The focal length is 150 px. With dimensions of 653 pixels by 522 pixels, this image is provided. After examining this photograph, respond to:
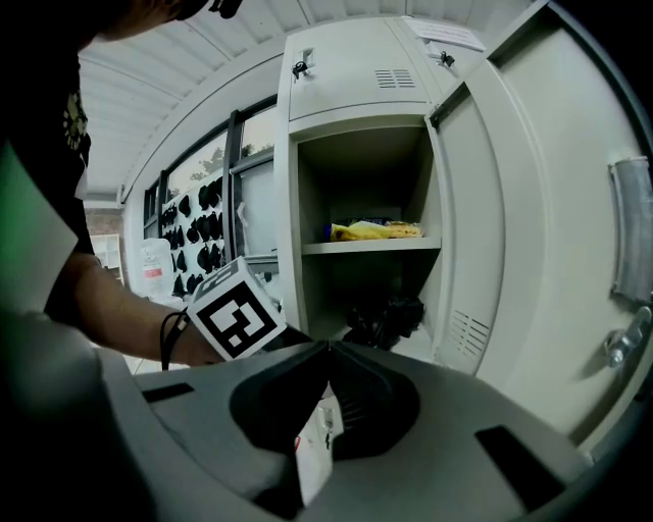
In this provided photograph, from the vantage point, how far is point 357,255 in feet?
2.08

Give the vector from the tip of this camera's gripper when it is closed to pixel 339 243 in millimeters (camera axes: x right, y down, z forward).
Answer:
(27, -90, 184)

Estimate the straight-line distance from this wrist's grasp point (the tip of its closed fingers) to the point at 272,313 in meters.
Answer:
0.05

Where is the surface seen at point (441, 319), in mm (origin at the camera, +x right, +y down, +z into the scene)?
(179, 90, 206)

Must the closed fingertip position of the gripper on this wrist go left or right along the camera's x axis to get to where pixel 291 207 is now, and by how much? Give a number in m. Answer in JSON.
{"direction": "left", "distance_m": 0.057}

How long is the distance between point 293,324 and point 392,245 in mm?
235

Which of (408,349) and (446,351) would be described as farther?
(408,349)

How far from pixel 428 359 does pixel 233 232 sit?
1403mm

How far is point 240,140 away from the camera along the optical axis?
1.13 metres

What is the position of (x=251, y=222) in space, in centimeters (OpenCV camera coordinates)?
(-62.4, -32.5, 115.5)

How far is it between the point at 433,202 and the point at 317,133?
0.26 meters

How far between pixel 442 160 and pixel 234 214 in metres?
1.37

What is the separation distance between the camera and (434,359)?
8.34 inches

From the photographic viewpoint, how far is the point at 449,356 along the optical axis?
19.1 cm

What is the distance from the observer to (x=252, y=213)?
3.750ft

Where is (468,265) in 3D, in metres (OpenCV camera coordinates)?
(0.191, 0.004, 0.168)

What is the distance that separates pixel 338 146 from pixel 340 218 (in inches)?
13.43

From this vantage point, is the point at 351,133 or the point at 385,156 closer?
the point at 351,133

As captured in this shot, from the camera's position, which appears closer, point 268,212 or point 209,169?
point 268,212

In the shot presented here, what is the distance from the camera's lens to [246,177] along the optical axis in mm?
1114

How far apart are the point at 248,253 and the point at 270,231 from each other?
0.944 ft

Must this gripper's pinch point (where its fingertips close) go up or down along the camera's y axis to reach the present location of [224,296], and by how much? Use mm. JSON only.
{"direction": "up", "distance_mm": 25}

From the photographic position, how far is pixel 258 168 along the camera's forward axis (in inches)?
42.10

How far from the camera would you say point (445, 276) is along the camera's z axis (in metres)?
0.20

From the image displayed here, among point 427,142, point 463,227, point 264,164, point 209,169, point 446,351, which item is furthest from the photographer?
point 209,169

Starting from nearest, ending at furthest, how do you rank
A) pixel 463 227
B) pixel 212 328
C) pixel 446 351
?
pixel 212 328 → pixel 463 227 → pixel 446 351

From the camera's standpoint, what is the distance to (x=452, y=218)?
187mm
